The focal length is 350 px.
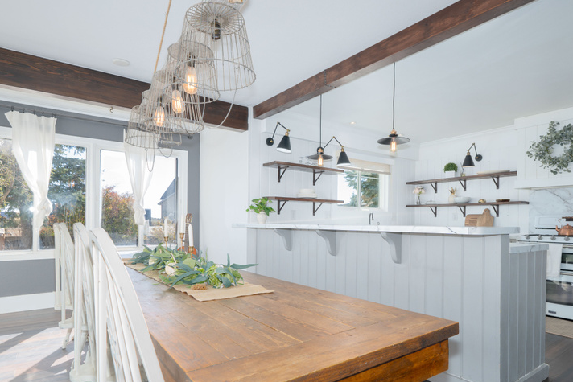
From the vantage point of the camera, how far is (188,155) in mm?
5410

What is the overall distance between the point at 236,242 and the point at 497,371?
319cm

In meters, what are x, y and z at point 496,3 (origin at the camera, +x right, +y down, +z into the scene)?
(1.26, -1.10, 2.14)

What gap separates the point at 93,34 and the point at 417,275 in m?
3.02

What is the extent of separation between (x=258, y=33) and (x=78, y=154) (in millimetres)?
3145

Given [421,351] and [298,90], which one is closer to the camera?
[421,351]

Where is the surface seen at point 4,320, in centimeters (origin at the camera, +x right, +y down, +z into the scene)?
(-303, 141, 374)

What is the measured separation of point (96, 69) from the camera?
354cm

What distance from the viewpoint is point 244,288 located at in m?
1.68

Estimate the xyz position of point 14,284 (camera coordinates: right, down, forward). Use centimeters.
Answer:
(-320, 112, 412)

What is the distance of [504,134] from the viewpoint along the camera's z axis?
17.0 feet

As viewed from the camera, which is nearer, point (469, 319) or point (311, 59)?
point (469, 319)

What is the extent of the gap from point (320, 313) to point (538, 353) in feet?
6.58

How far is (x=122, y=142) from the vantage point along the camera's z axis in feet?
16.0

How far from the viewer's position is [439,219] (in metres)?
5.86

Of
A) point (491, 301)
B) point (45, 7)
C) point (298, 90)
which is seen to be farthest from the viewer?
point (298, 90)

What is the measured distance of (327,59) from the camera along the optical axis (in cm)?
323

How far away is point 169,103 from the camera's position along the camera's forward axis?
7.33ft

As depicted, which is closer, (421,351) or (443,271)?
(421,351)

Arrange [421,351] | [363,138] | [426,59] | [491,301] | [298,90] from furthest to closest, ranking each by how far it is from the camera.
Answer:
[363,138] → [298,90] → [426,59] → [491,301] → [421,351]

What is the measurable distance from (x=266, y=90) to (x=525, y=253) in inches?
115

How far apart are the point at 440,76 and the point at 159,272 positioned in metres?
3.09

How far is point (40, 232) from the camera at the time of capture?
4.35m
